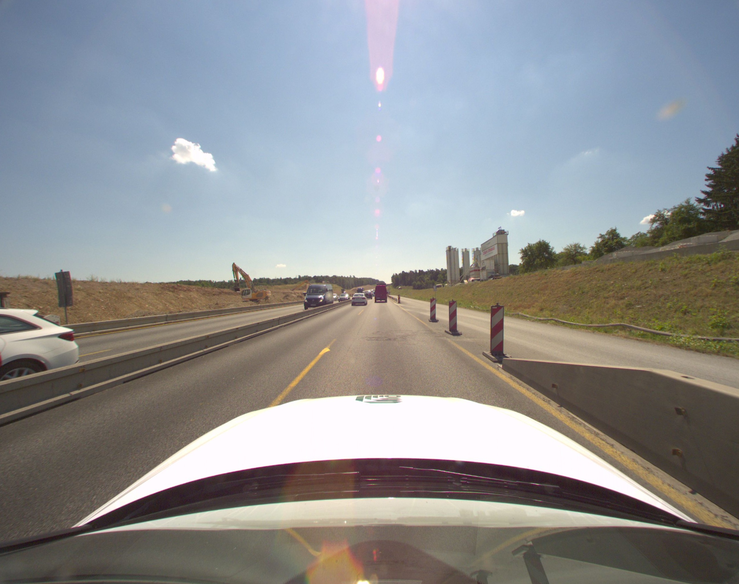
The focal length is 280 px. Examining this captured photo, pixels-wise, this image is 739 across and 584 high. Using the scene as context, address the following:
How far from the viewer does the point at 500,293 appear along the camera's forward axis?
98.6 ft

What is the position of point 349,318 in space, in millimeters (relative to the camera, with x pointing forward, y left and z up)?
(16668, 1536, -1683)

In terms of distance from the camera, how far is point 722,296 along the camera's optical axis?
422 inches

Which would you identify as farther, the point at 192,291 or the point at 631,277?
the point at 192,291

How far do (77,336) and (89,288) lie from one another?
163 ft

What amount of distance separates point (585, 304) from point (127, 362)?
20.8 m

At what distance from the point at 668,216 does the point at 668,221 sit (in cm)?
109

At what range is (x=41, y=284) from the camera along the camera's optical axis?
3443cm

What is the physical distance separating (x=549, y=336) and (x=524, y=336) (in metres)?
0.74

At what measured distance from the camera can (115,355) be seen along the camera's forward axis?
4729 millimetres

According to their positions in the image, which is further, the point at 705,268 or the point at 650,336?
the point at 705,268

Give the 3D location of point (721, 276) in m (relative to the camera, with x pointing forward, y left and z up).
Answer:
(11.84, -14.84, 0.60)

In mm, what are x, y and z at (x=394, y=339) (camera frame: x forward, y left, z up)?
(8895, -645, -1570)

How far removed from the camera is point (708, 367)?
542 centimetres

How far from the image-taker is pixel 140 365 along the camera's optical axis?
5321 millimetres

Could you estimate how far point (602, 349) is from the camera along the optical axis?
7.26 m

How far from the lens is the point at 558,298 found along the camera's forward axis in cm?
1970

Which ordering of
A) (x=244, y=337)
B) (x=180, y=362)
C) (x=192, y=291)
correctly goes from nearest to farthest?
1. (x=180, y=362)
2. (x=244, y=337)
3. (x=192, y=291)

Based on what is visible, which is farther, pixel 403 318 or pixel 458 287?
pixel 458 287

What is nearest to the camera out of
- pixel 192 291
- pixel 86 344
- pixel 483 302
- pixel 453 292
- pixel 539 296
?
pixel 86 344

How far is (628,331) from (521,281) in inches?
815

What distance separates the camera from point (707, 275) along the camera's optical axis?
12351 millimetres

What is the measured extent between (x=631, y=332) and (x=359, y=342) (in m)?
9.83
